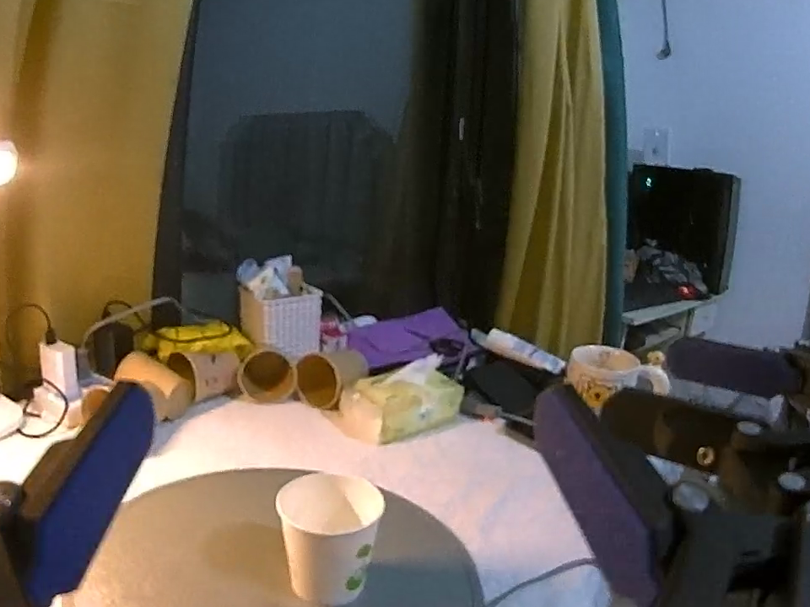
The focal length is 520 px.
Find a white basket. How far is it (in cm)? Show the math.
Pixel: (280, 323)
Opposite edges: (240, 325), (319, 322)
Apparent span = sqrt((319 - 240)^2 + (325 - 322)^2) = 79 px
Actual span: about 11.8 cm
Depth = focal length * actual span / apparent span = 520 * 11.8 / 79 = 77.7 cm
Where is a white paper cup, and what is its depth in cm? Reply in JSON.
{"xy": [332, 517], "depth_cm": 34.4}
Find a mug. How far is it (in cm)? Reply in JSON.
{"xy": [598, 368], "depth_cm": 57.6}
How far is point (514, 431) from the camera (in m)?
0.563
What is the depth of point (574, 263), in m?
1.225
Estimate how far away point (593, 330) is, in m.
1.213
